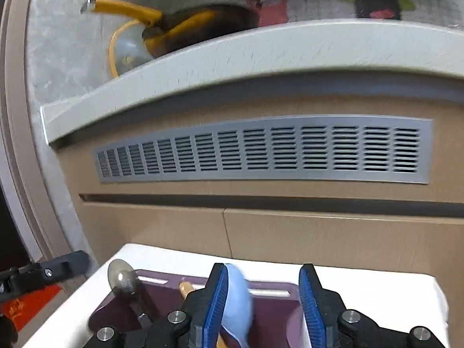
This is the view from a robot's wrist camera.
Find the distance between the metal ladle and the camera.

Around 20.4 centimetres.

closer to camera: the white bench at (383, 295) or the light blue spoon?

The light blue spoon.

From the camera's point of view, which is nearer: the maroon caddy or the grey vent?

The maroon caddy.

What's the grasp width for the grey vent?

Around 8.0 centimetres.

